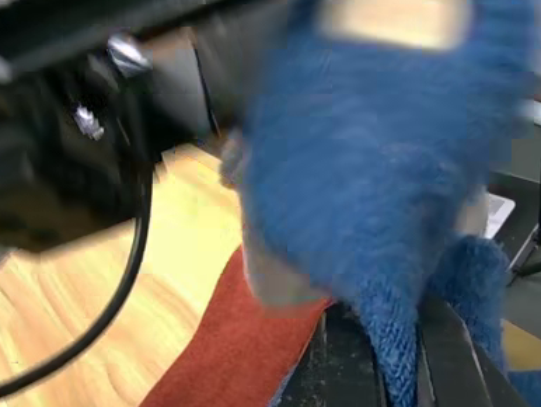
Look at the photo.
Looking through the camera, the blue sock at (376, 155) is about 3.5 inches away.
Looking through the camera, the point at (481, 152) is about 3.7 inches away.
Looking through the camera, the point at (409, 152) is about 3.5 inches away.
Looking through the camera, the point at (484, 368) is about 2.6 inches away.
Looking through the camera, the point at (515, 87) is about 3.8 inches away.
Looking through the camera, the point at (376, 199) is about 3.3 inches away.
